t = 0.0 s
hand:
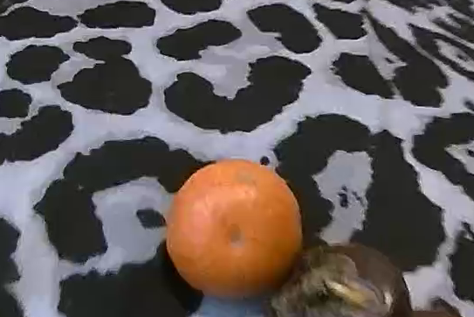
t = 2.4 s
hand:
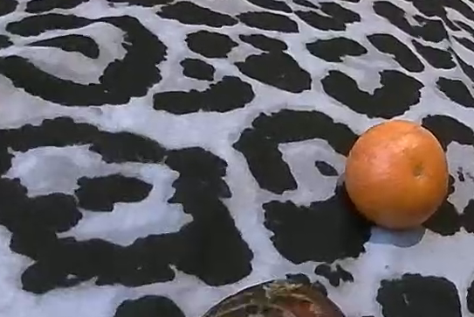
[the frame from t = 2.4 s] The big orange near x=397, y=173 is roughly 0.039 m across.
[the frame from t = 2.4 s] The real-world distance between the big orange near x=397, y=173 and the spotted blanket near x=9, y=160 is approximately 0.134 m.
